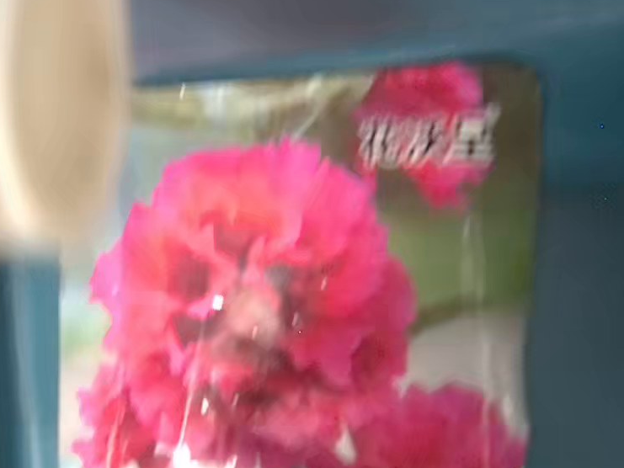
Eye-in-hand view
Calculate the distance from the point at (413, 386) to the point at (620, 307). [millimeters] No need to be exact. Tell me briefly. -> Just about 45 millimetres.
Calculate the distance from the point at (525, 207) to the point at (230, 86). [millimeters] No need to be exact. Tell me briefly. -> That's roughly 68 millimetres.
Tell me the distance between the camera and the point at (376, 239). [millimeters] No need to be exact. Tell me briefly. -> 122 millimetres.
please estimate depth for the point at (525, 207)
[millimeters] No need to be exact. Tell me briefly. -> Approximately 123 millimetres.
Roughly how far is the point at (13, 310) from the point at (376, 239) in the actual scene, in millimeters? No need to be exact. Tell me briefly. -> Straight line: 97 millimetres.
In terms of distance to the camera, which is greater: the point at (13, 310) or the point at (413, 386)? Tell me briefly. -> The point at (13, 310).
